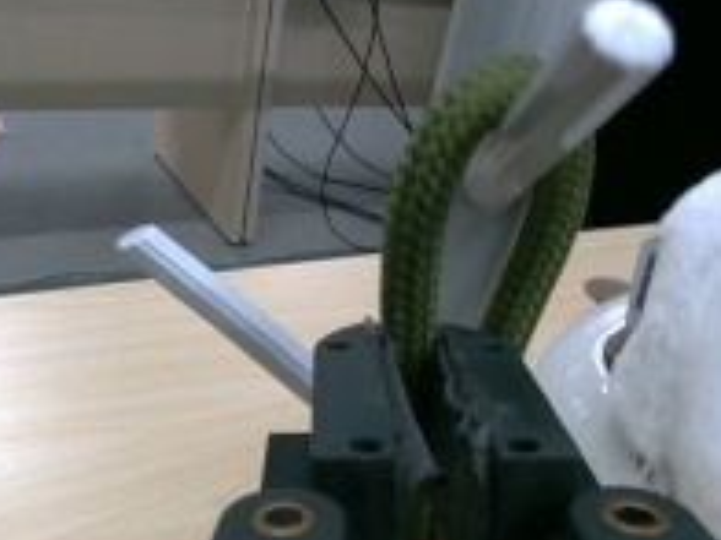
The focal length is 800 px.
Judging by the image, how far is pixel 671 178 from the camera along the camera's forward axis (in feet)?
4.397

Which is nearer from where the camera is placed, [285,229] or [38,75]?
[38,75]

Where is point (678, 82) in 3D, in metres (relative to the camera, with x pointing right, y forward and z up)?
(0.512, 1.318, 0.300)

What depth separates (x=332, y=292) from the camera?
454 millimetres

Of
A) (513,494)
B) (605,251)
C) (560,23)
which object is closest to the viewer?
(513,494)

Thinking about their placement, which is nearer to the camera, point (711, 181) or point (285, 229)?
point (711, 181)

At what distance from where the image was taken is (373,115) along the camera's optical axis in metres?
1.939

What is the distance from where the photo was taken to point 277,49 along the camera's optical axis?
5.067ft

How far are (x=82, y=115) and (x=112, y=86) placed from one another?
2.938 feet

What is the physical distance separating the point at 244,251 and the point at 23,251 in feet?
1.462

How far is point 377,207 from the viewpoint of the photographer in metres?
1.969

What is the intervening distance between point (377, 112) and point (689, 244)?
5.832 feet

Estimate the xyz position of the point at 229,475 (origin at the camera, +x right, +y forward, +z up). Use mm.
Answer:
(-52, 310, -82)

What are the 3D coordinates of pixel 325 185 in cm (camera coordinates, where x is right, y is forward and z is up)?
(-8.5, 193.1, 20.0)

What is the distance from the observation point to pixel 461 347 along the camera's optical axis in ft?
0.351

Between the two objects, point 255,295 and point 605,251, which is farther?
point 605,251

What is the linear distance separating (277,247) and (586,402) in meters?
1.534

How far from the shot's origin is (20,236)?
1633 mm

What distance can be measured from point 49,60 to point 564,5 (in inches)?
56.39

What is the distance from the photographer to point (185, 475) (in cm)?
30.6

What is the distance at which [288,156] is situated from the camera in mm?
1908

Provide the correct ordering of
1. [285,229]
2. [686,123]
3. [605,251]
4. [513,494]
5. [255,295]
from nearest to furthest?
[513,494] → [255,295] → [605,251] → [686,123] → [285,229]
